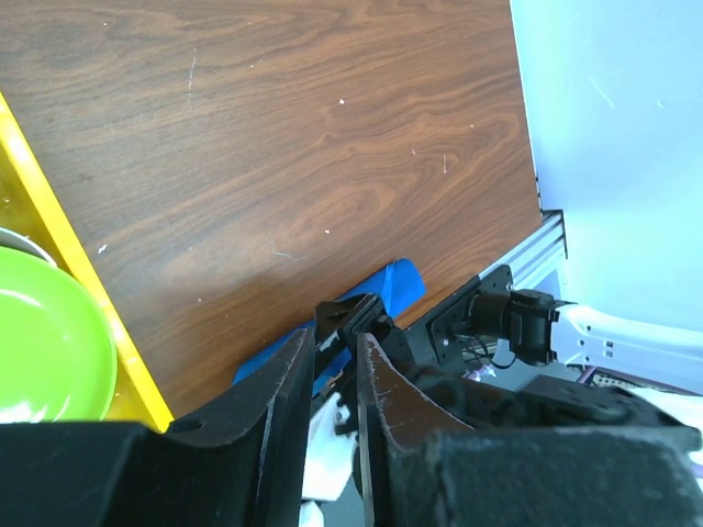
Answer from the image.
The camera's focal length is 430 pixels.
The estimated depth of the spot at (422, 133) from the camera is 55 cm.
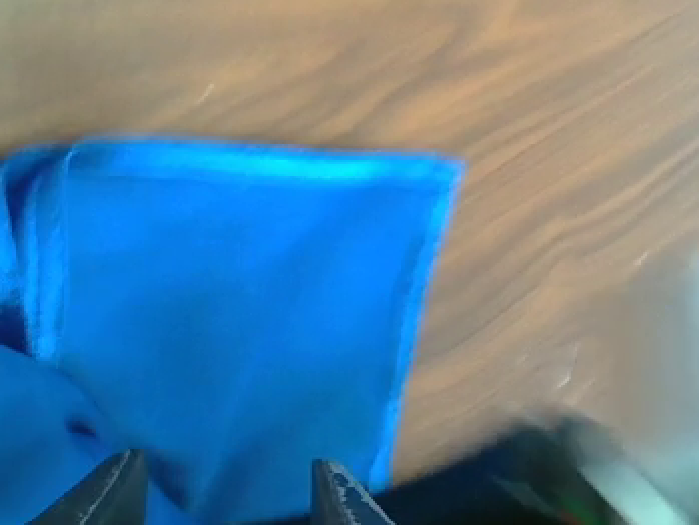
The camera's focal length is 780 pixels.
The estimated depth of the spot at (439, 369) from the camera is 34 cm.
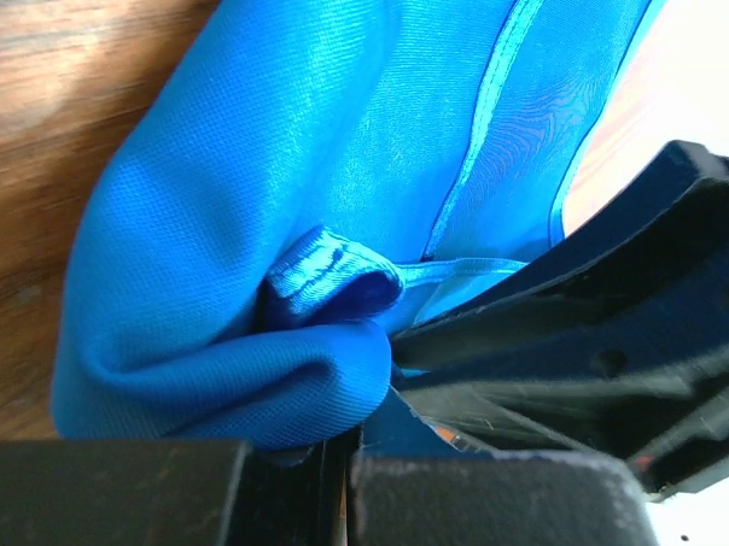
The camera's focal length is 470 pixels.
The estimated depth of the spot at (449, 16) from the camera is 11 cm.
